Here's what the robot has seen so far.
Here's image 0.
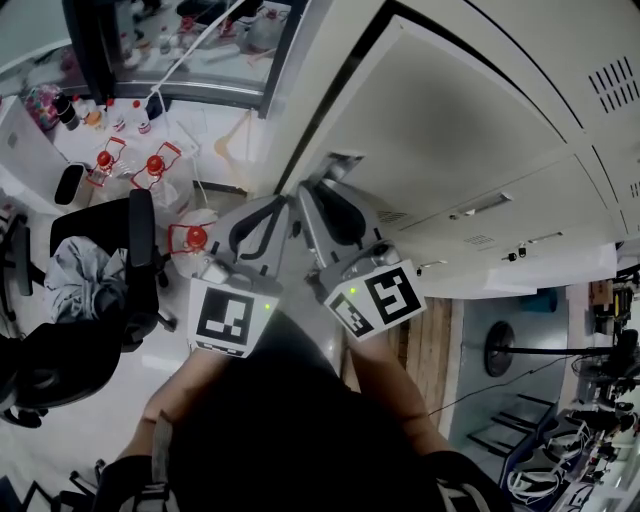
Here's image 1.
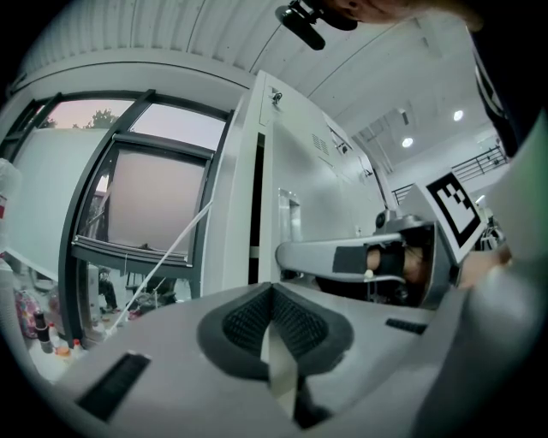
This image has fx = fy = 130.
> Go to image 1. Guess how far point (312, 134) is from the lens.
13.8 inches
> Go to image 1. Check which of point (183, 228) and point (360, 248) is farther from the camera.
Point (183, 228)
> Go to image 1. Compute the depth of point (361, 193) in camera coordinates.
17.5 inches
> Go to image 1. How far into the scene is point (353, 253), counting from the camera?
3.0 inches
